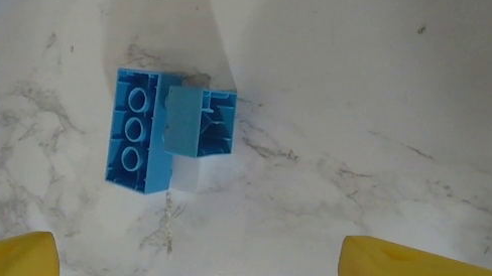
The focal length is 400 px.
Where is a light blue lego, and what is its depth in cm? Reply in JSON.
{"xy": [139, 164], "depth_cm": 20.9}
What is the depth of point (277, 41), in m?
0.191
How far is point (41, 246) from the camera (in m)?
0.085
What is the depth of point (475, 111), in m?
0.145
